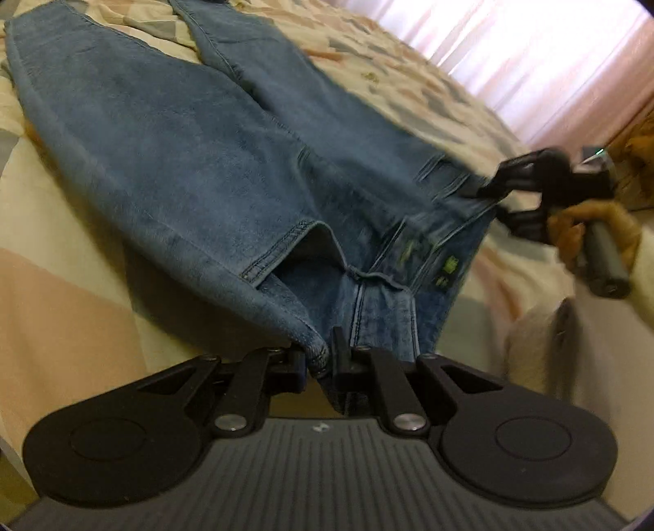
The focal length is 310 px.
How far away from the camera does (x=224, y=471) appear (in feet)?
0.146

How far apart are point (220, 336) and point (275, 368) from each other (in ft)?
0.244

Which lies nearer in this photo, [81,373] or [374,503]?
[374,503]

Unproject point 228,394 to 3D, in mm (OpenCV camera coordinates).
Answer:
(-24, 35, 72)

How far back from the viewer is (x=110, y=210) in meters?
0.132

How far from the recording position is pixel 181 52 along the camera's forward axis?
0.321 metres

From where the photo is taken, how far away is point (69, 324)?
0.121m

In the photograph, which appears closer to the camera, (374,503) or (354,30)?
(374,503)

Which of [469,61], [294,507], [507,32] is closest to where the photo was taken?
[294,507]

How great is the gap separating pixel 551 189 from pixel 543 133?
169.2cm

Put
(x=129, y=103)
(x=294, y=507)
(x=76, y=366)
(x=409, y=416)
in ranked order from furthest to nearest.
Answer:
(x=129, y=103) → (x=76, y=366) → (x=409, y=416) → (x=294, y=507)

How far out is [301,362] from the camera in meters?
0.102

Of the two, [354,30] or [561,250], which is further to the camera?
[354,30]

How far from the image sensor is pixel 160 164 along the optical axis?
169 mm

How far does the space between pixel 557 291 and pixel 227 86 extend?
536mm

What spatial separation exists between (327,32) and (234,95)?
52.9 centimetres

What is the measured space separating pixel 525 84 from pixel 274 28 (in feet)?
5.122

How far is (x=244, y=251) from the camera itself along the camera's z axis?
15.5 centimetres

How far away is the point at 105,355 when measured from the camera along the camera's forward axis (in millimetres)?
127

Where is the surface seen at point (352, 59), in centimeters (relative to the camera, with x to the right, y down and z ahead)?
(6.8, -43.2, 55.4)

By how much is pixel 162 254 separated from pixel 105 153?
0.098 metres

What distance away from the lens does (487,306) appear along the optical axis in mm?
296

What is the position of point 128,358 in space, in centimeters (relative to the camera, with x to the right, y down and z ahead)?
(-10.2, 5.2, 13.3)
